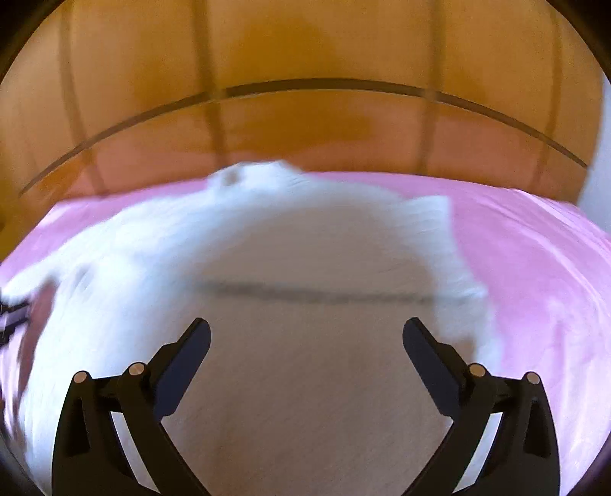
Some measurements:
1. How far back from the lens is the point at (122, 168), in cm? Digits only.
38.3
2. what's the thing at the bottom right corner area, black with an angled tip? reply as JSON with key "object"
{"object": "gripper finger"}
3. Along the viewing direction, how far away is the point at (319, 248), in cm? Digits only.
19.9
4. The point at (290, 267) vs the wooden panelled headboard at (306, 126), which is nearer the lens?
point at (290, 267)
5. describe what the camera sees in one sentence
A white garment or cloth is spread out on a pink-covered surface in front of an orange-brown panelled backing, with two black gripper fingers in the foreground.
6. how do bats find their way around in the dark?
Most bats use echolocation, making high-pitched calls and listening for the echoes.
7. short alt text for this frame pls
White fabric laid on pink cover, gripper above
